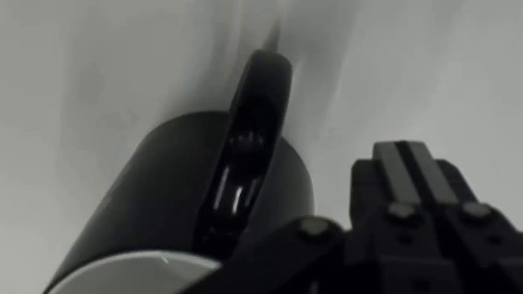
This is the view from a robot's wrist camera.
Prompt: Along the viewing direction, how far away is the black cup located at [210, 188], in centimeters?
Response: around 17.3cm

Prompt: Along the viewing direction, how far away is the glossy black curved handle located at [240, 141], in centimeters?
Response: around 17.4cm

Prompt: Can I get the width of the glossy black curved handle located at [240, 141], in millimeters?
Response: around 15mm

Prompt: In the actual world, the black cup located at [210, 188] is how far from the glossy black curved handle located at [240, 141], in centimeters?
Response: around 1.5cm

